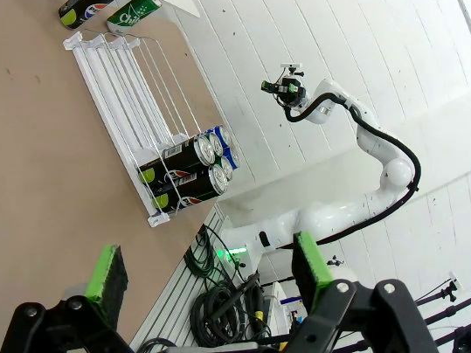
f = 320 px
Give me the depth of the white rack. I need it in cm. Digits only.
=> 62.6
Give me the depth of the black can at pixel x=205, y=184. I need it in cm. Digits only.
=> 52.9
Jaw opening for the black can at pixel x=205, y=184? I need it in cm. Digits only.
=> 5.0
